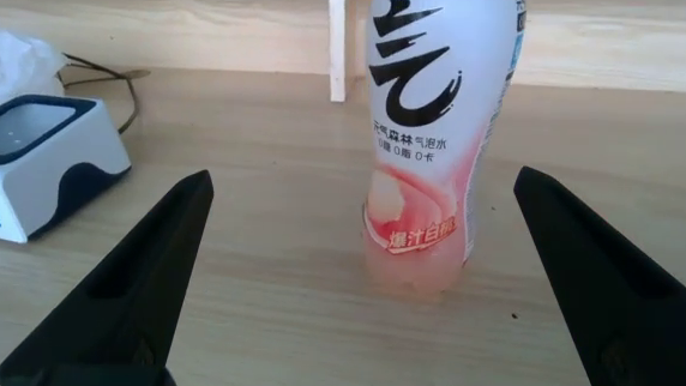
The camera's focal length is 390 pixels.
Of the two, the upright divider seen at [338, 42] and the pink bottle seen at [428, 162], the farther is the upright divider.
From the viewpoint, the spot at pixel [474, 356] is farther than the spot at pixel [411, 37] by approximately 2.8 inches.
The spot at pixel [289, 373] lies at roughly 7.9 inches from the camera.
